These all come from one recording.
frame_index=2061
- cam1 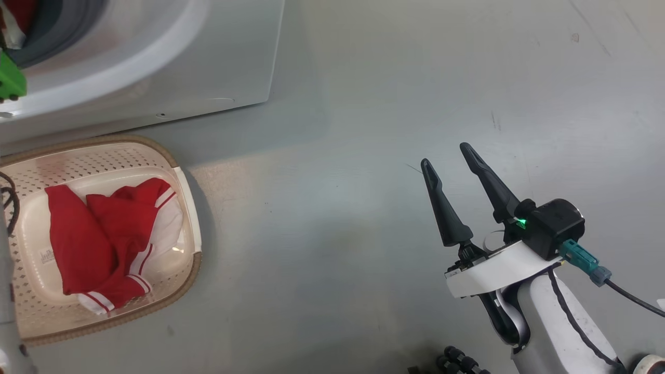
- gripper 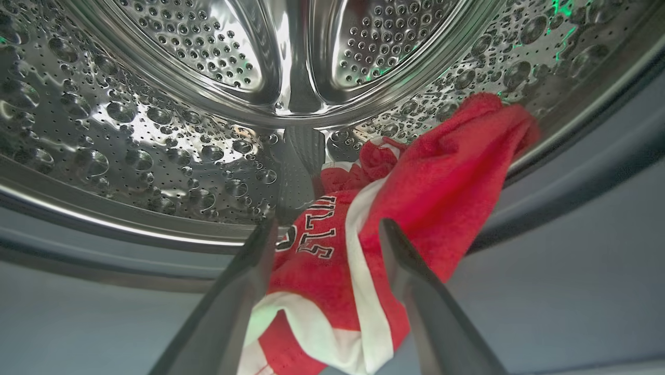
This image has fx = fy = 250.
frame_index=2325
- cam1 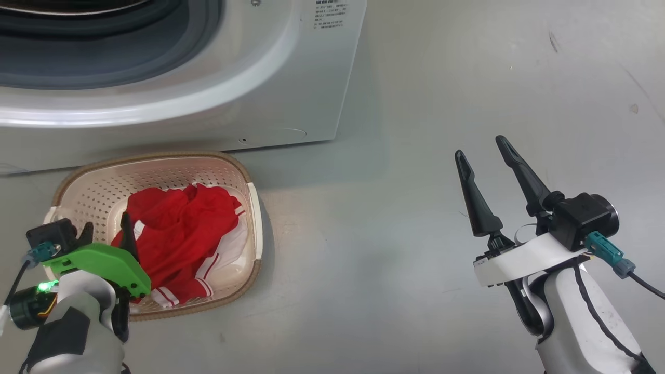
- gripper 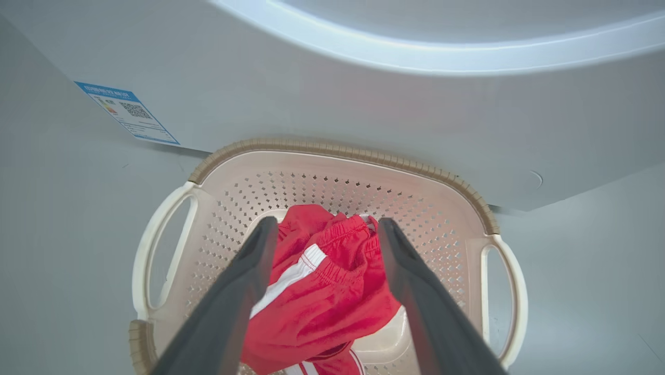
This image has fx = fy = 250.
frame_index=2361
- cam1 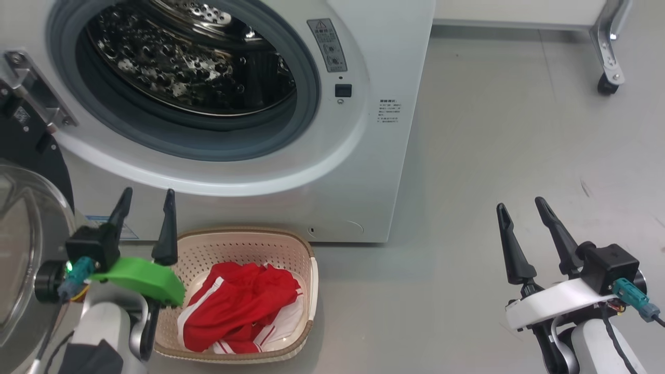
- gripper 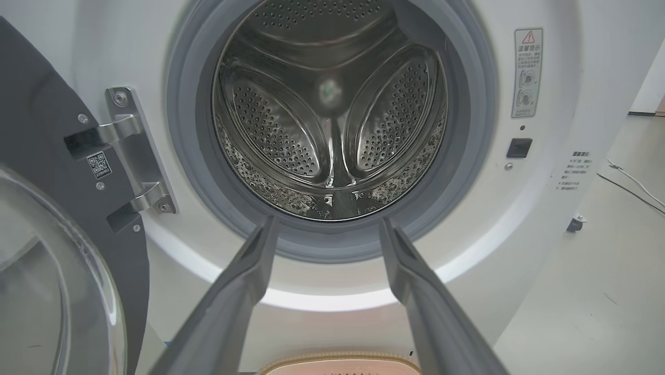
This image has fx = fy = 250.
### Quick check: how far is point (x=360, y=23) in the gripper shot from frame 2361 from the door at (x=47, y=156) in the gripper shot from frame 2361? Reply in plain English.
approx 52.6 cm

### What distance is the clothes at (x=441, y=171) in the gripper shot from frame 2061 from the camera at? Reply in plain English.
It's roughly 13.1 cm from the lens.

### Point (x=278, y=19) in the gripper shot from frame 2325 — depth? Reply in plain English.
Depth: 15.4 cm.

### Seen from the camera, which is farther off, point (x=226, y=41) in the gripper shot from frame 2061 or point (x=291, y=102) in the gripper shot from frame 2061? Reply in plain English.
Point (x=291, y=102) in the gripper shot from frame 2061 is the more distant one.

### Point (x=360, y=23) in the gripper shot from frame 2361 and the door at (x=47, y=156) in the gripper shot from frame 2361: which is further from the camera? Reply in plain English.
The farther one is point (x=360, y=23) in the gripper shot from frame 2361.

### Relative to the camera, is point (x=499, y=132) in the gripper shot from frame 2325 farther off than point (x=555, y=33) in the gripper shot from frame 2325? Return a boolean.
true

